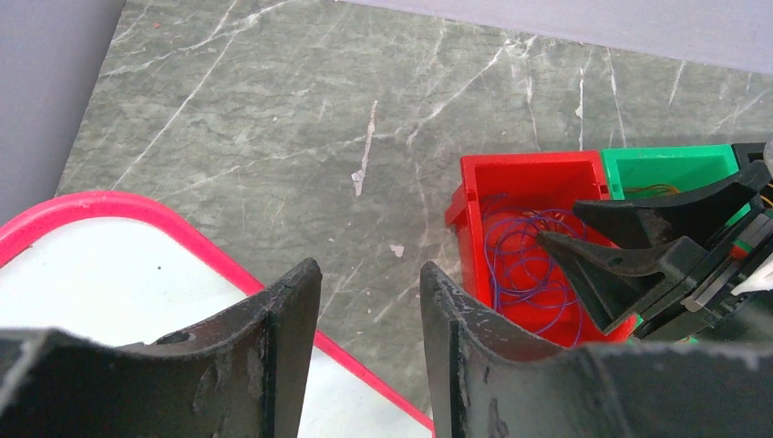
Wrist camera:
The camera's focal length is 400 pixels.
remaining TCP advance to the red box at x=546, y=180?
Options: 0.315 metres | 0.173 metres | 0.095 metres | 0.053 metres
0.173 metres
Report the distance the green box at x=685, y=168 lies ahead of the fingertips along the gripper's heading.
Options: 0.369 metres | 0.180 metres
0.180 metres
For the next grasp on the red box at x=546, y=180, shift left or shift right?
Options: left | right
right
